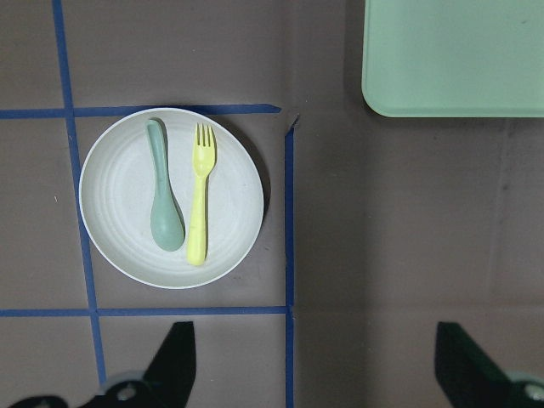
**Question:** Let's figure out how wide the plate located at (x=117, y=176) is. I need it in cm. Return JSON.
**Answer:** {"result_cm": 20.0}

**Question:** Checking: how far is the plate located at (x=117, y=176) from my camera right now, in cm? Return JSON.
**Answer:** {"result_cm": 44.7}

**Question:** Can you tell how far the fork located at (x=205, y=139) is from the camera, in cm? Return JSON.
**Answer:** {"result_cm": 43.2}

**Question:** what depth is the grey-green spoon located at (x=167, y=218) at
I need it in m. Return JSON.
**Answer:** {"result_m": 0.452}

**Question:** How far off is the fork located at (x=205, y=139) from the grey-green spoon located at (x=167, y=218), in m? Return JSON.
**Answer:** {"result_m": 0.101}

